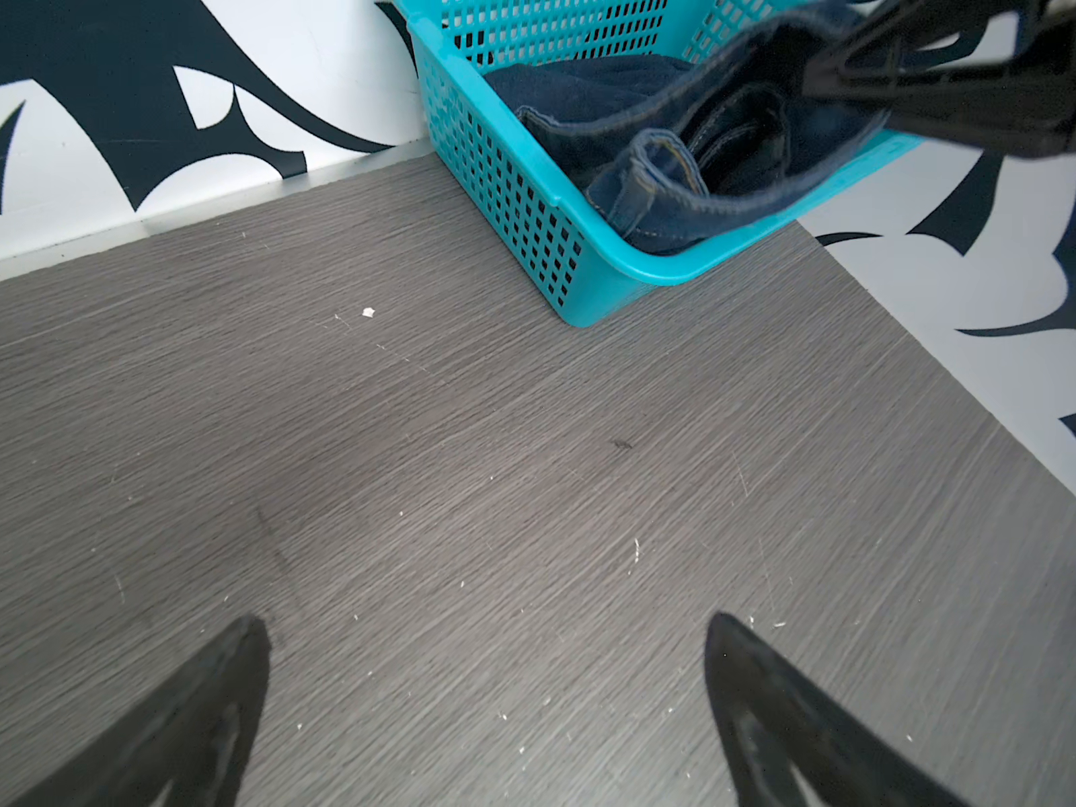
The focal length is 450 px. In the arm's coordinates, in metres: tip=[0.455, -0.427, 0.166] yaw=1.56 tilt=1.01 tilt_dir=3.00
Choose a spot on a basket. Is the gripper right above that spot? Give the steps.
Basket: at (591, 273)
Where the gripper would land: (416, 658)
Offset right in the image ~ 0.082 m
Offset up in the image ~ 0.176 m
Image right, in the arm's axes = (cos(yaw), sin(yaw)) = (cos(1.56), sin(1.56)) = (0.011, 1.000)
Image up, in the arm's axes = (-sin(yaw), cos(yaw)) = (-1.000, 0.011)
Move = offset right * image right + offset up * image up = 0.082 * (0.011, 1.000) + 0.176 * (-1.000, 0.011) = (-0.175, 0.084) m
Goal = tip + move = (0.455, -0.427) + (-0.175, 0.084) = (0.280, -0.343) m
Length of the move = sqrt((-0.175)**2 + 0.084**2) = 0.194 m
Lined up (within 0.02 m)? 0.194 >= 0.02, so no
